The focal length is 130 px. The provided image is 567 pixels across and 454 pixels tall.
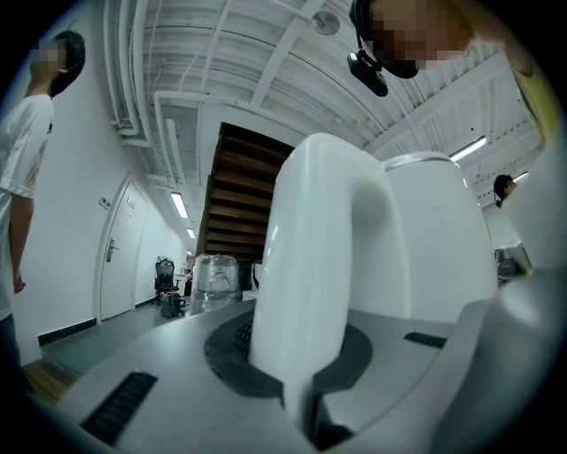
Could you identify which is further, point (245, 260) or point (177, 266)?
point (177, 266)

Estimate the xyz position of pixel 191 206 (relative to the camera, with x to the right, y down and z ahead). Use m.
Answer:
(-2.377, -0.563, 3.058)

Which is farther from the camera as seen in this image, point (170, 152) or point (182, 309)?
point (182, 309)

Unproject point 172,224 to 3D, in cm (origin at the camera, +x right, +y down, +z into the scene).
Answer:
(-346.3, -9.4, 347.2)

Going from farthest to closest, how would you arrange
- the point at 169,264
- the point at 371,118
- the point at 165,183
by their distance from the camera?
the point at 169,264 → the point at 165,183 → the point at 371,118

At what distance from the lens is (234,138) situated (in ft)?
4.788

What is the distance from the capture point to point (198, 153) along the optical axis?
1.583 m

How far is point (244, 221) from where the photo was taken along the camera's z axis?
2434mm

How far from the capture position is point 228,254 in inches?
103.91

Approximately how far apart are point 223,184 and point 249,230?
0.952 m

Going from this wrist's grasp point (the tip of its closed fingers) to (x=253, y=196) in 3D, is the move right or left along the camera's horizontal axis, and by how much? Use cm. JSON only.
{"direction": "left", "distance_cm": 49.3}

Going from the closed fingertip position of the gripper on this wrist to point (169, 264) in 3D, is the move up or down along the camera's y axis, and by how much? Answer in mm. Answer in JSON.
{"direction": "down", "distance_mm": 991}

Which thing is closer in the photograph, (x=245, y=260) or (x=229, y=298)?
(x=229, y=298)

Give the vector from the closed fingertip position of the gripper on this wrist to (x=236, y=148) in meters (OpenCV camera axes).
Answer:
(-0.635, -1.128, 1.493)

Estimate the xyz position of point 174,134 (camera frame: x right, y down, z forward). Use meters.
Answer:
(-1.337, -1.155, 1.175)

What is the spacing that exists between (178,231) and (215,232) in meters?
2.791

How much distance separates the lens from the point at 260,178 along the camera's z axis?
198.3cm

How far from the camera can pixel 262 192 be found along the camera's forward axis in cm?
215.1

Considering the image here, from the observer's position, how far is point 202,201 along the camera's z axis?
113.09 inches

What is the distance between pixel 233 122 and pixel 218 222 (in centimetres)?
157.5

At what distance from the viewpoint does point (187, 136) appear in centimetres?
147.3

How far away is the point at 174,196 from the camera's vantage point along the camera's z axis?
91.28 inches

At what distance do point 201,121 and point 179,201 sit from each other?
6.759ft

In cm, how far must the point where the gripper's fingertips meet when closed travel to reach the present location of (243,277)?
246.7

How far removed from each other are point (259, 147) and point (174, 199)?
2.304 m

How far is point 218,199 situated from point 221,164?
1.803ft

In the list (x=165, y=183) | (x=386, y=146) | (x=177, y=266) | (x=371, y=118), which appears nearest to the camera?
(x=371, y=118)
